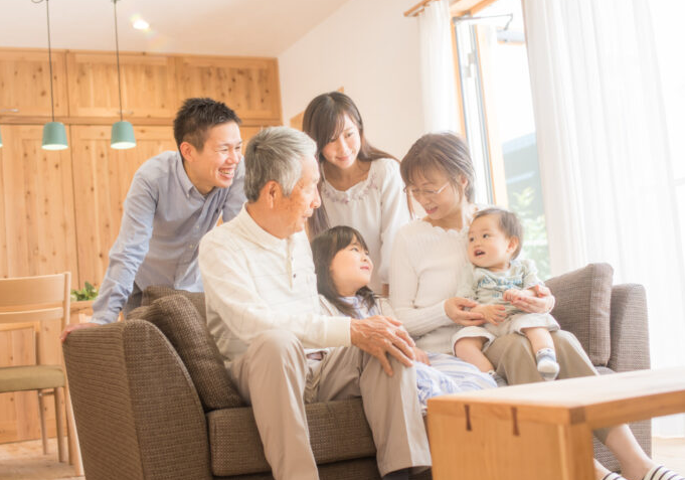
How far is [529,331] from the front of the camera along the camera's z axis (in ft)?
7.01

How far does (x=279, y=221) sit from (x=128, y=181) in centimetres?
451

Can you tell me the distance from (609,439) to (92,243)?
5018 millimetres

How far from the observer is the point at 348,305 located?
223 centimetres

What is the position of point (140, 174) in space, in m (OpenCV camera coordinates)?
(-0.71, -0.23, 2.71)

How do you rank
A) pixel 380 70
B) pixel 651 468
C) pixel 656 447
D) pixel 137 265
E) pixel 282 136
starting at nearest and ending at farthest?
pixel 651 468 < pixel 282 136 < pixel 137 265 < pixel 656 447 < pixel 380 70

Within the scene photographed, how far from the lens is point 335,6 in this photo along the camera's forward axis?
585 cm

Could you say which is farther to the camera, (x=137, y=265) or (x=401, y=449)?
(x=137, y=265)

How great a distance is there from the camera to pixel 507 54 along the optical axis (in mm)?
4809

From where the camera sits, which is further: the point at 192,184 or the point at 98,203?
the point at 98,203

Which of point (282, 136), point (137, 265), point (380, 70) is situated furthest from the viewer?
point (380, 70)

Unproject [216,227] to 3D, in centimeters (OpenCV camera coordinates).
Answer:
(-34, -3, 208)

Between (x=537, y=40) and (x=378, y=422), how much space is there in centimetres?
269

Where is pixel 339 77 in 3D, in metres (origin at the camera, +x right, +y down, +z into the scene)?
(-0.02, -1.26, 5.95)

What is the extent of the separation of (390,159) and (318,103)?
1.12 feet

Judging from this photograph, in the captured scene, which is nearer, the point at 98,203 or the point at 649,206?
the point at 649,206

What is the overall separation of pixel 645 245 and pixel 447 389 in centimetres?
187

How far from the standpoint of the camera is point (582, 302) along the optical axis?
2.31m

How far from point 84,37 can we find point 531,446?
569cm

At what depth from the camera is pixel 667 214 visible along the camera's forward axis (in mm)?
3306

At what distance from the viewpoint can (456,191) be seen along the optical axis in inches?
96.7

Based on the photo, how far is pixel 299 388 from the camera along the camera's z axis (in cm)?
172

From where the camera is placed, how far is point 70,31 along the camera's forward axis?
19.1ft
